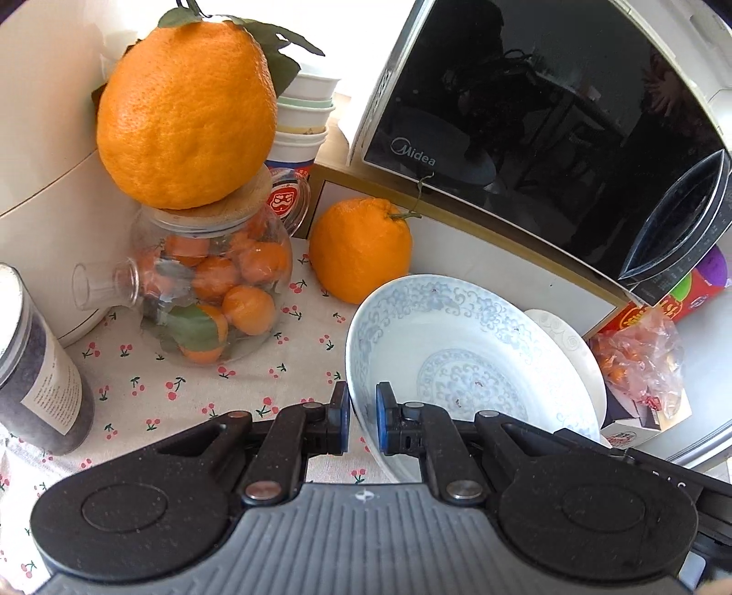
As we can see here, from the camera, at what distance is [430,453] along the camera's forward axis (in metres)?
0.075

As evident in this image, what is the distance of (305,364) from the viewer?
0.887ft

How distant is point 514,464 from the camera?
0.066m

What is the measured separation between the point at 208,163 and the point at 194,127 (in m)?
0.018

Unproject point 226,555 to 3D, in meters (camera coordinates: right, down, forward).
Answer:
(-0.022, 0.039, 0.040)

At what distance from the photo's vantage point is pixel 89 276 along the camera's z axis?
14.9 centimetres

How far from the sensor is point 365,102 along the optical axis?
0.806ft

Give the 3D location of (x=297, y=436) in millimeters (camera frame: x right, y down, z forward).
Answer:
(-17, 32, 82)

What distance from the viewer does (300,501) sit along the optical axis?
5.6 centimetres

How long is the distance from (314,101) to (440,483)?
0.256 meters

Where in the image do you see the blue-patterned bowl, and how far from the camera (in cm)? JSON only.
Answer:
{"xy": [471, 366], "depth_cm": 20.8}

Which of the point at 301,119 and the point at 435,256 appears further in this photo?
the point at 435,256

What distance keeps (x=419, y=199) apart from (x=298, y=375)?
216 mm

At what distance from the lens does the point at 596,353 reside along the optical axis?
22.77 inches

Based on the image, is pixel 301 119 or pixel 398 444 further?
pixel 301 119

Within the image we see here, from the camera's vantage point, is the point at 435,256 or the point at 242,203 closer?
the point at 242,203

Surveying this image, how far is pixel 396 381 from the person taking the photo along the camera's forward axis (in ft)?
0.595

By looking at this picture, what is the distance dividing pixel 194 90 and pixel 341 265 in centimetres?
19.8
